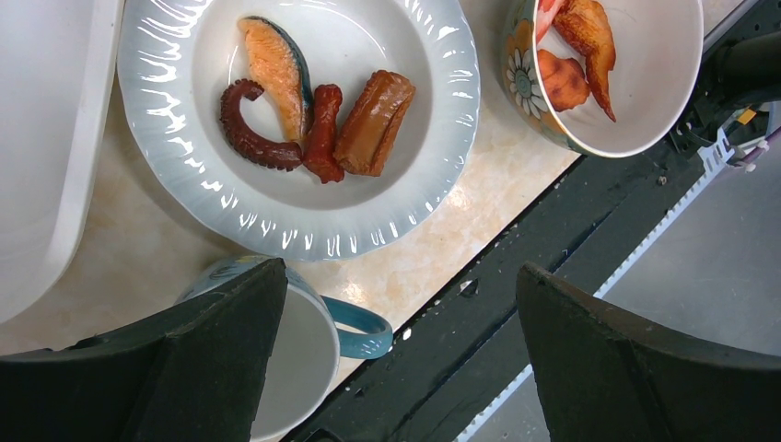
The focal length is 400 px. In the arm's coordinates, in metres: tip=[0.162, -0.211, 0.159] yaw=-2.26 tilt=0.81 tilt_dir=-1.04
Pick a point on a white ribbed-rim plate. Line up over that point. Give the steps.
White ribbed-rim plate: at (294, 218)
Spot straight below the gripper: (337, 231)
Gap right in the image ≈ -0.027 m
Gap up in the image ≈ 0.009 m
Image right, in the arm's axes = (cos(yaw), sin(yaw)) = (cos(-2.26), sin(-2.26)) = (-0.636, -0.772)
Image up, in the arm's axes = (-sin(yaw), cos(yaw)) = (0.772, -0.636)
Move = gap right × image right + gap up × image up = -0.027 × (-0.636, -0.772) + 0.009 × (0.772, -0.636) = (0.024, 0.015) m
New position = tip + move = (0.162, -0.211) + (0.024, 0.015) = (0.186, -0.196) m
Distance to move = √(0.024² + 0.015²) = 0.028 m
Lined up before the move (within 0.02 m)? 0.028 ≥ 0.02, so no
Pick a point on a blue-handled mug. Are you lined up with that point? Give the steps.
Blue-handled mug: at (310, 344)
Spot straight below the gripper: (337, 231)
Gap right in the image ≈ -0.027 m
Gap up in the image ≈ -0.048 m
Image right, in the arm's axes = (cos(yaw), sin(yaw)) = (cos(-2.26), sin(-2.26)) = (-0.636, -0.772)
Image up, in the arm's axes = (-sin(yaw), cos(yaw)) = (0.772, -0.636)
Move = gap right × image right + gap up × image up = -0.027 × (-0.636, -0.772) + (-0.048) × (0.772, -0.636) = (-0.020, 0.051) m
New position = tip + move = (0.162, -0.211) + (-0.020, 0.051) = (0.142, -0.160) m
Distance to move = √((-0.020)² + 0.051²) = 0.055 m
Lined up (within 0.02 m)? 0.055 ≥ 0.02, so no
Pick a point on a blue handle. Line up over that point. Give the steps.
Blue handle: at (367, 345)
Spot straight below the gripper: (337, 231)
Gap right in the image ≈ 0.005 m
Gap up in the image ≈ -0.056 m
Image right, in the arm's axes = (cos(yaw), sin(yaw)) = (cos(-2.26), sin(-2.26)) = (-0.636, -0.772)
Image up, in the arm's axes = (-sin(yaw), cos(yaw)) = (0.772, -0.636)
Move = gap right × image right + gap up × image up = 0.005 × (-0.636, -0.772) + (-0.056) × (0.772, -0.636) = (-0.046, 0.032) m
New position = tip + move = (0.162, -0.211) + (-0.046, 0.032) = (0.116, -0.179) m
Distance to move = √((-0.046)² + 0.032²) = 0.056 m
Lined up before the move (within 0.02 m)? 0.056 ≥ 0.02, so no
